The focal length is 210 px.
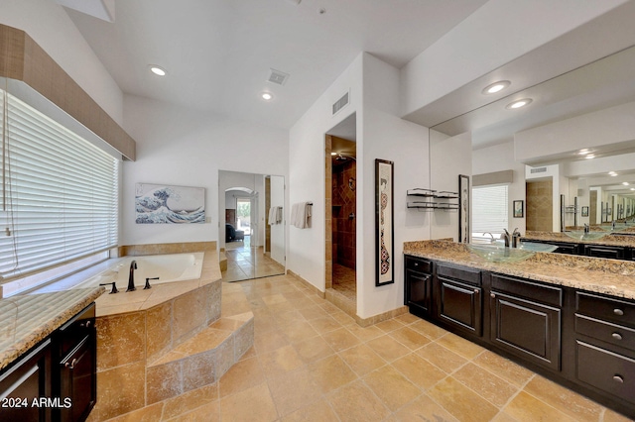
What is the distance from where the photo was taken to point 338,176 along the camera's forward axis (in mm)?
5031

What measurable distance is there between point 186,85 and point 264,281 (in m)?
3.30

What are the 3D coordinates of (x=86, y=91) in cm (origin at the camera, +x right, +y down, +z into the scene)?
(-245, -127, 222)

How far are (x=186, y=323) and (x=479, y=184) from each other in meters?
3.26

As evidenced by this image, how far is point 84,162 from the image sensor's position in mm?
2307

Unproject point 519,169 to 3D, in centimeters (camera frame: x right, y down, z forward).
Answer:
(196, -40, 203)

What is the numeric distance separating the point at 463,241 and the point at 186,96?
449cm

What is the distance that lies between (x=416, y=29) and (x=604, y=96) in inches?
64.4

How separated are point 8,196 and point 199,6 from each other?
6.75 feet

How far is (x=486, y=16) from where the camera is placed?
1.78 meters

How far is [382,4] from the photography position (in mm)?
1807

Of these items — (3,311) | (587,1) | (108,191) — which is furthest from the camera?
(108,191)

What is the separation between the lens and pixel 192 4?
181 cm

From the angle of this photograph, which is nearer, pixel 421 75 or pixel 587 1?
pixel 587 1

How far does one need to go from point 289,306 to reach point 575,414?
252 centimetres

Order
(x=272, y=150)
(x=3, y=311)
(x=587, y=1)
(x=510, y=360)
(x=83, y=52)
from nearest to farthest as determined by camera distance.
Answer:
(x=3, y=311), (x=587, y=1), (x=510, y=360), (x=83, y=52), (x=272, y=150)

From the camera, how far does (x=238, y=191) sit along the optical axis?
14.1ft

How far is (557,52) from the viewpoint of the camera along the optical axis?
1.55 metres

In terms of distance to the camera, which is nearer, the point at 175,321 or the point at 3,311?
the point at 3,311

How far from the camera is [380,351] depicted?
1.96 metres

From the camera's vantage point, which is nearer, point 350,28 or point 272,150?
point 350,28

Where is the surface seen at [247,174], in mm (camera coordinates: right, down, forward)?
(-1415, -733, 4227)

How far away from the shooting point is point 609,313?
1.36 metres
